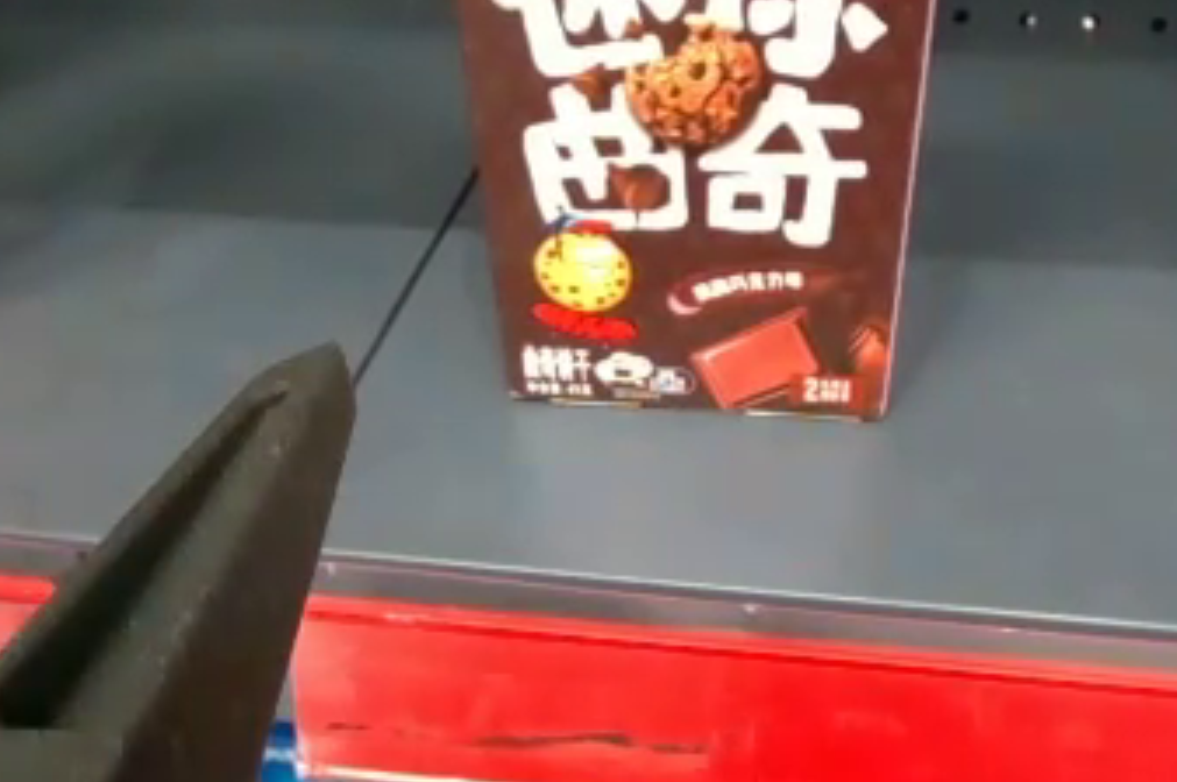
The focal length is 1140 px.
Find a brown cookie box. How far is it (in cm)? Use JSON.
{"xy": [693, 92], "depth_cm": 23.7}
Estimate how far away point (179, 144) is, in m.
0.393
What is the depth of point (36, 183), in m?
0.371
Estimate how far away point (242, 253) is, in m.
0.340
